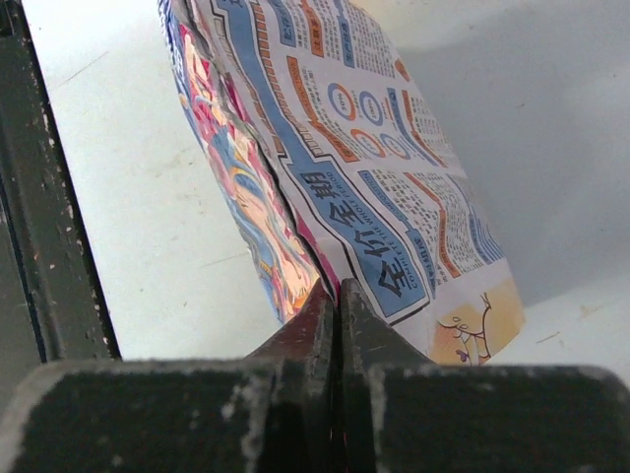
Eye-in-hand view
What is the Euclidean distance between the spot at [101, 335] and the spot at [175, 258]?
[A] 3.9 inches [B] 1.8 inches [C] 8.4 inches
Answer: A
I'm wondering how far the spot at [562, 250] is from the spot at [341, 160].
[A] 24.0 inches [B] 6.6 inches [C] 12.6 inches [D] 45.8 inches
Answer: C
How far back from the spot at [341, 160] is the spot at [452, 77] along the optical axis?
[A] 9.7 inches [B] 5.1 inches [C] 2.6 inches
Answer: A
Looking at this photo, what's the depth of the spot at [562, 250]?
[A] 16.1 inches [B] 8.9 inches [C] 5.0 inches [D] 2.7 inches
Answer: A
Say which is nearer to the lens: the spot at [175, 258] or the spot at [443, 151].
[A] the spot at [443, 151] [B] the spot at [175, 258]
Answer: A
